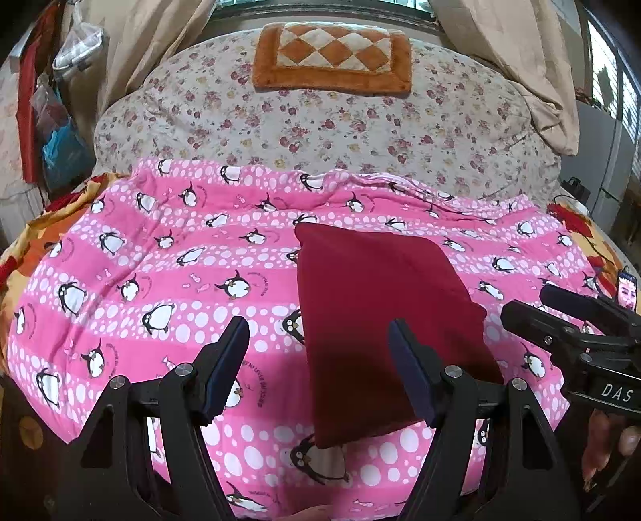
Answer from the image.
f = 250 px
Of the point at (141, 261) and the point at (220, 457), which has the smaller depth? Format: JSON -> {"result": "point at (220, 457)"}
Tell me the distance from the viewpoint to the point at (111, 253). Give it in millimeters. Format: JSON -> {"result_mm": 324}
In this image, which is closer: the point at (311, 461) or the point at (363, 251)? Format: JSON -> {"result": "point at (311, 461)"}
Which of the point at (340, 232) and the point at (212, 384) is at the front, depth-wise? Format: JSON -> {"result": "point at (212, 384)"}
